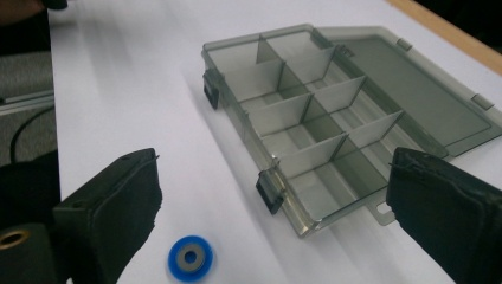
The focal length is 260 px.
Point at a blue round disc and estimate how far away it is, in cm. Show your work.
Pixel: (191, 253)
Edges: (168, 259), (212, 259)
Span in the image = 212 - 168 = 44 px
Actual span ≈ 2.9 cm
Depth = focal length × actual span / span in the image = 260 × 2.9 / 44 = 17.1 cm
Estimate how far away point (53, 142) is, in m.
0.940
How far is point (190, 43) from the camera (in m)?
0.321
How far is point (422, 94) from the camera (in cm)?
29.5
